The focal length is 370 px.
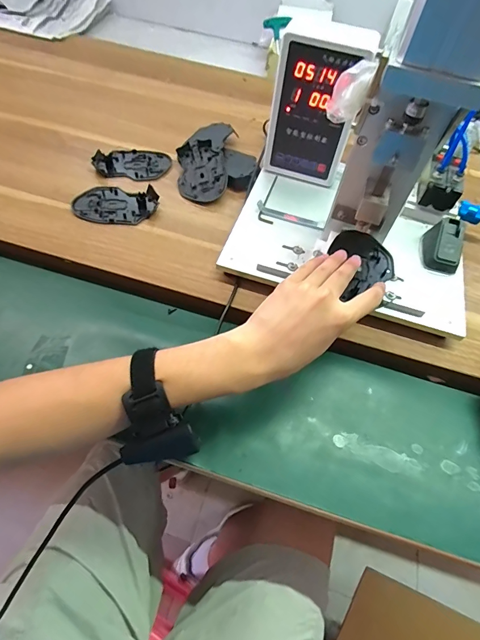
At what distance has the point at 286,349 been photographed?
327 millimetres

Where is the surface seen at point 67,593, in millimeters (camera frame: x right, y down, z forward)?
(-197, 311, 420)

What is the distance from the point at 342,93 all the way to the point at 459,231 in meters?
0.252

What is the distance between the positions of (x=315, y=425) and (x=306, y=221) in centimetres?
26.6

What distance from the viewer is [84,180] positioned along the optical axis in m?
0.562

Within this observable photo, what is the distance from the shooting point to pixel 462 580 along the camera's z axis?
0.931 m

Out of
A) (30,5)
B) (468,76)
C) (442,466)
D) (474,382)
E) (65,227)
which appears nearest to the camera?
(468,76)

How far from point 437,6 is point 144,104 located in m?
0.613

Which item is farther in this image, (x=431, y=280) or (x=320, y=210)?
(x=320, y=210)

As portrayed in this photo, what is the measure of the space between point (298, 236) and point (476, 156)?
456mm

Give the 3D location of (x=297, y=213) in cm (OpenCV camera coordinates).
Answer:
(7.9, -14.7, 51.0)

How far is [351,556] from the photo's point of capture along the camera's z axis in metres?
1.007

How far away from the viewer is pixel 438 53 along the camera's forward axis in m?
0.243

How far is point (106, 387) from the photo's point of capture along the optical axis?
1.016 feet

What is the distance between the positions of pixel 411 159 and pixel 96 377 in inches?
13.20

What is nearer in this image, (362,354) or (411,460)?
(411,460)

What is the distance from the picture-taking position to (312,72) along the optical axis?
44.6 cm

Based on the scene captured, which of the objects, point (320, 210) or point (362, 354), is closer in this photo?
point (362, 354)

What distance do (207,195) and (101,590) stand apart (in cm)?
53.3

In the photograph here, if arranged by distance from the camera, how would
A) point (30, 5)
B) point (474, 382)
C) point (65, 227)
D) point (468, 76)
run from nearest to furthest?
point (468, 76)
point (474, 382)
point (65, 227)
point (30, 5)

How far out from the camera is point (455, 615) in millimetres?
750

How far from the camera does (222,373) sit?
0.322 metres

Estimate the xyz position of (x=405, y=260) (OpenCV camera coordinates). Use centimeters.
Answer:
(21.4, -7.7, 47.6)
